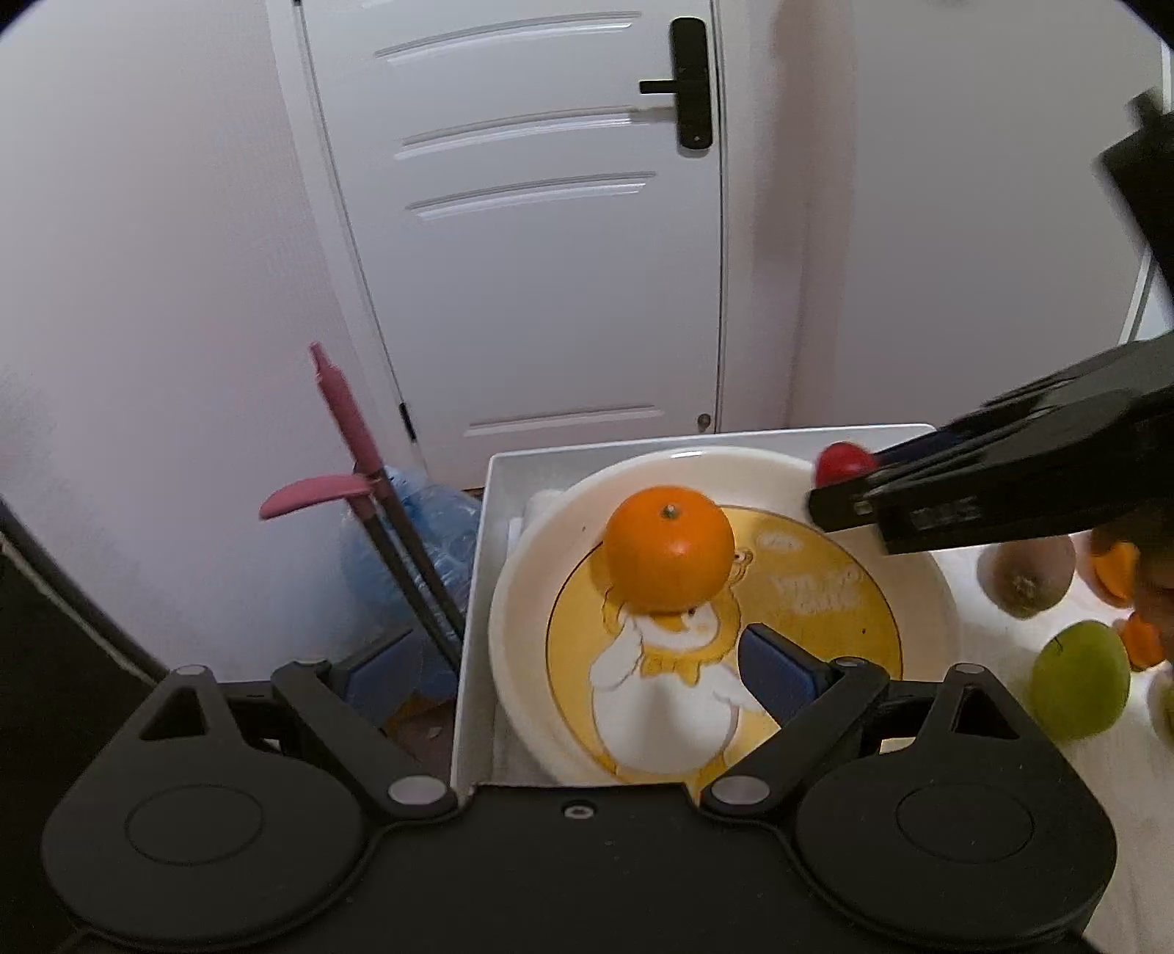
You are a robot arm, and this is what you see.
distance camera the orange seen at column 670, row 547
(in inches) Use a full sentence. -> The orange seen at column 670, row 547 lies at roughly 8.8 in from the camera.
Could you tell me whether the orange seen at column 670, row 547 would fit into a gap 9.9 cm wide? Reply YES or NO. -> YES
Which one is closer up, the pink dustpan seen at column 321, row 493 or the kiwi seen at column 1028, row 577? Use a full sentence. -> Comparing the pink dustpan seen at column 321, row 493 and the kiwi seen at column 1028, row 577, the smaller distance from the camera belongs to the kiwi.
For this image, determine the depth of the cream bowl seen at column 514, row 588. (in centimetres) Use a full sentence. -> The distance between the lens and the cream bowl seen at column 514, row 588 is 23.0 cm.
